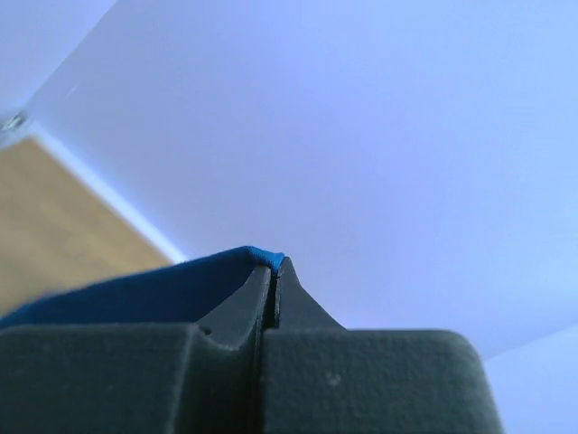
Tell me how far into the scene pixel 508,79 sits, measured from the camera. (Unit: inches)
24.8 inches

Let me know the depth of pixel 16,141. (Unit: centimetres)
64.0 centimetres

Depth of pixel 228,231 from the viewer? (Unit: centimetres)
81.0 centimetres

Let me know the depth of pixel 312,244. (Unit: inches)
32.4 inches

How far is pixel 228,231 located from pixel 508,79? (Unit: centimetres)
62.9 centimetres

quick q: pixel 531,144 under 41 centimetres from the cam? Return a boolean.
False

